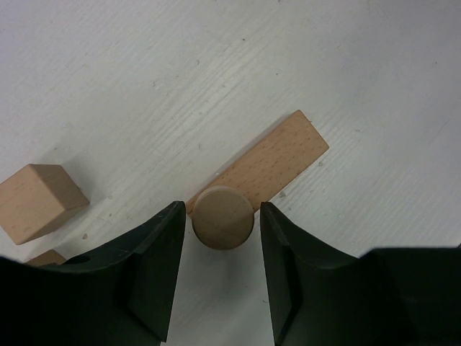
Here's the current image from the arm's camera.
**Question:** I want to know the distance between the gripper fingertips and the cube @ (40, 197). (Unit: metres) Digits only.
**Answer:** 0.091

